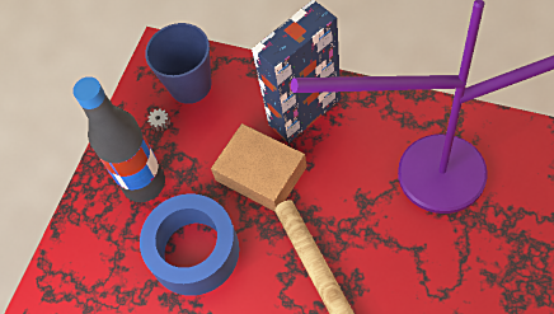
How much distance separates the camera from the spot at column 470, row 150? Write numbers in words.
ninety-four centimetres
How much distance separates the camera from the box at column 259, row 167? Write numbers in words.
ninety-three centimetres
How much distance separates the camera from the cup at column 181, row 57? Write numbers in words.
one hundred three centimetres
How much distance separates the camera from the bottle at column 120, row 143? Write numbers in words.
eighty-four centimetres
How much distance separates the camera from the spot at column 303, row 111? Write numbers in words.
ninety-five centimetres
